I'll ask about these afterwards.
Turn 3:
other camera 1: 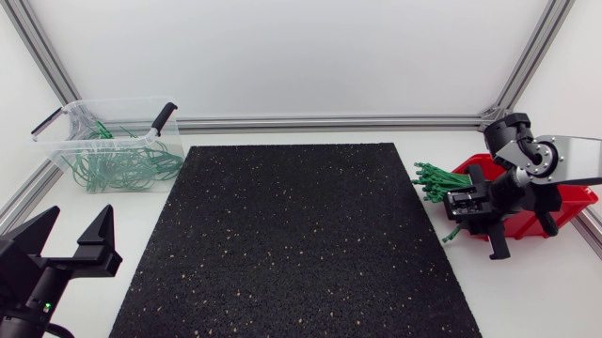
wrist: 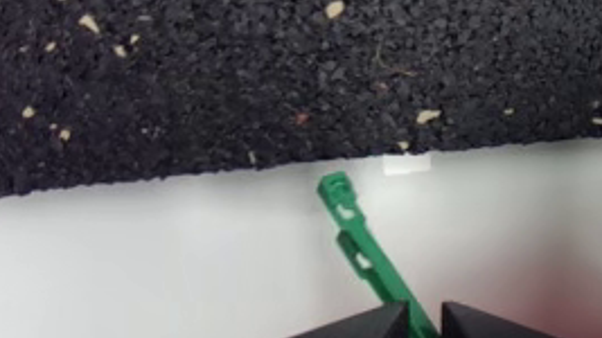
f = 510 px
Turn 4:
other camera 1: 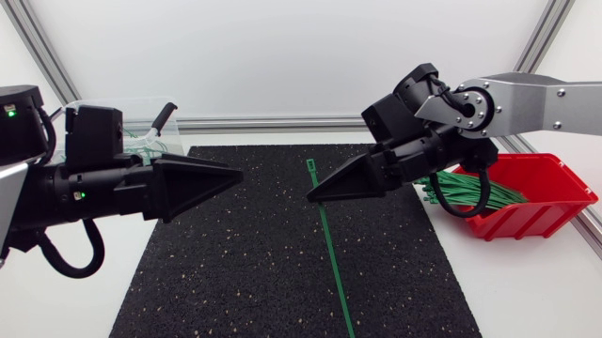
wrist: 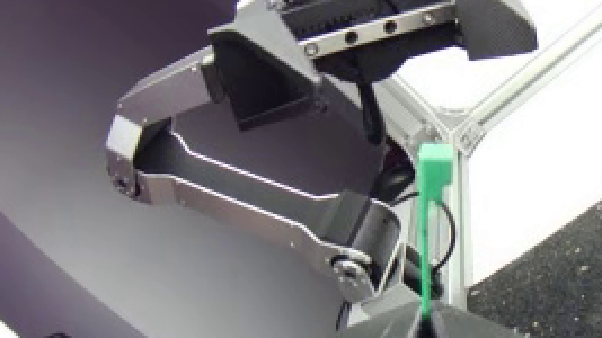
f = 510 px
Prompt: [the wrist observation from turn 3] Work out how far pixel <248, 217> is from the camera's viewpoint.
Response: Around 14.8 centimetres.

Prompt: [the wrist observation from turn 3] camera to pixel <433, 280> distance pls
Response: The camera is 15.7 centimetres from pixel <433, 280>.

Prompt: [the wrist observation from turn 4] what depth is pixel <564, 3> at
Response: I'd say 69.8 centimetres.

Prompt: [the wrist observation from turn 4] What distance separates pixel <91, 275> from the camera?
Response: That's 137.4 centimetres.

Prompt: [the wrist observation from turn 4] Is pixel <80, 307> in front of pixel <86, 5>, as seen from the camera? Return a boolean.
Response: True

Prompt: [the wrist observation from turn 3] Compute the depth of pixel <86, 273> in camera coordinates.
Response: Roughly 14.7 centimetres.

